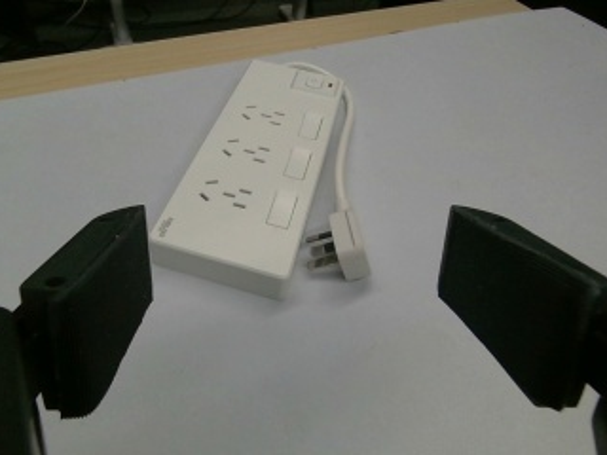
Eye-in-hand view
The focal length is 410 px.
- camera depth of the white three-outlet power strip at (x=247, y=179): 27cm
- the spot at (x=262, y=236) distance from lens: 25cm
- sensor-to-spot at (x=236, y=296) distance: 24cm
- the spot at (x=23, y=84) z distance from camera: 37cm
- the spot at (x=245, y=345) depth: 23cm
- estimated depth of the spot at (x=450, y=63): 45cm
